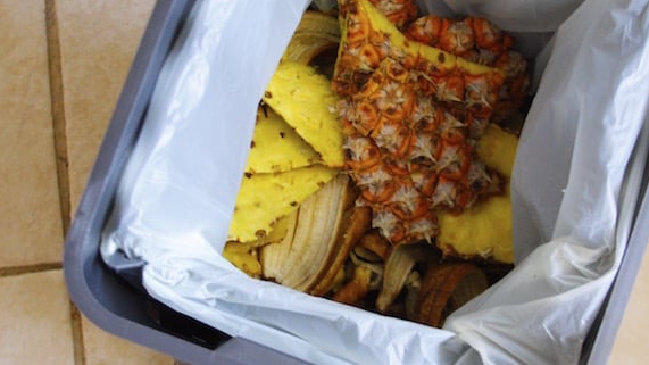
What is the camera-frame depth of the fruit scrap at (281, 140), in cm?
59.8
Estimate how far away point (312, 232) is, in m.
0.603
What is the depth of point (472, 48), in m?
0.597
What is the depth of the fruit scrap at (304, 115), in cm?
58.9
